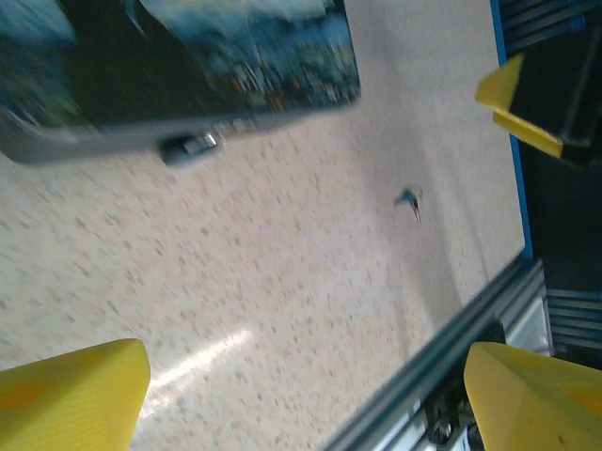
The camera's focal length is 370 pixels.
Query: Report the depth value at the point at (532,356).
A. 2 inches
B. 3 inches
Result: B
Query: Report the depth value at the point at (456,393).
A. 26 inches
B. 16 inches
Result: B
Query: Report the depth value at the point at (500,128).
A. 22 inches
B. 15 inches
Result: A
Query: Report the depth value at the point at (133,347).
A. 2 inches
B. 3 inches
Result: B
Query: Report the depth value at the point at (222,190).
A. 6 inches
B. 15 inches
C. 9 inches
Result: C
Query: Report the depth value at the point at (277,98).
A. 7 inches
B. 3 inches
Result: A
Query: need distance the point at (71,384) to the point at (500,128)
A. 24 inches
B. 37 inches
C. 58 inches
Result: A
